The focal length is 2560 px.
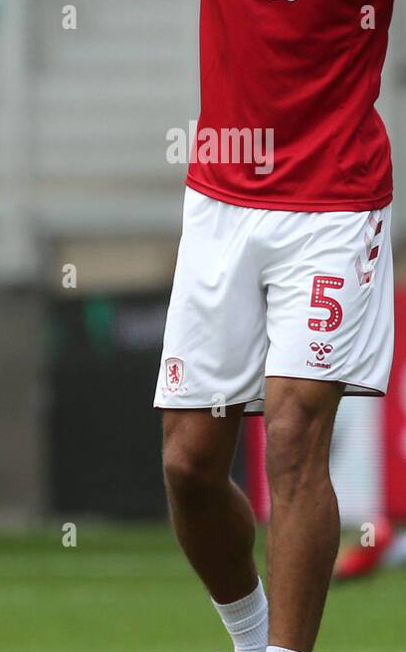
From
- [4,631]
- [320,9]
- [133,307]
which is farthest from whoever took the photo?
[133,307]

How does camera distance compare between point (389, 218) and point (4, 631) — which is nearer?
point (389, 218)

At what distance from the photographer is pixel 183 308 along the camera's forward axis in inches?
216

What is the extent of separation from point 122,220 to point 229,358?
9883 mm

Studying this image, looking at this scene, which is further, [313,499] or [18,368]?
[18,368]

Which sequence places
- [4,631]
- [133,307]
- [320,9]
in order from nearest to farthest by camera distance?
[320,9]
[4,631]
[133,307]

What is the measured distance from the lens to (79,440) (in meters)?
14.1

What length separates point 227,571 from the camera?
18.7 ft

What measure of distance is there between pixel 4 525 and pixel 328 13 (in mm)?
9406

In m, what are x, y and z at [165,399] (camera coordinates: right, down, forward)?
(-0.08, 0.16, 5.50)

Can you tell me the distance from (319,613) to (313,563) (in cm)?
13

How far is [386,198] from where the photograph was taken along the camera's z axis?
5.51 metres

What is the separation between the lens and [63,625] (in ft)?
30.2

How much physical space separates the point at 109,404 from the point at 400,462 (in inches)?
63.6

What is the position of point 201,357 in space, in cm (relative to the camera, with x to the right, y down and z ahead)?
(0, 7, 546)

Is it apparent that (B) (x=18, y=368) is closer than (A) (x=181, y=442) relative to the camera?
No

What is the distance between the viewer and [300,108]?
5.40 metres

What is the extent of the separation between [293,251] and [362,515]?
329 inches

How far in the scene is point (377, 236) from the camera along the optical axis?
5.47 meters

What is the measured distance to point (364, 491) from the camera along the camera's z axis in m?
13.6

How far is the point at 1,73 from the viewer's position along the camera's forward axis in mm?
14889

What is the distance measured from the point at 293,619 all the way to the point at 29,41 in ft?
32.2

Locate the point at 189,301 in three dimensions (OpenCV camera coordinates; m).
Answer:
(-0.03, -0.05, 5.48)
